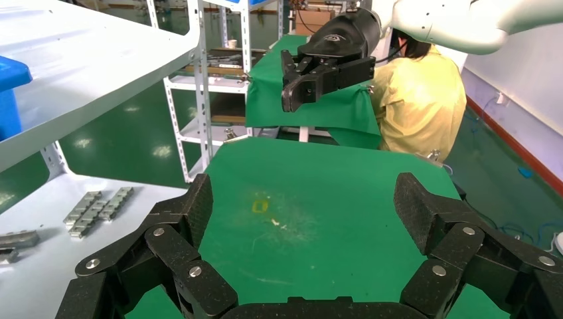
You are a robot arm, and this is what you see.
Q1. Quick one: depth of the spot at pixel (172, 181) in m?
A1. 2.13 m, roughly.

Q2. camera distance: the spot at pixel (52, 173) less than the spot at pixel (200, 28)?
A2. no

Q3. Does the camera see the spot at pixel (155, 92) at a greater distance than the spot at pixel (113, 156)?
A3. yes

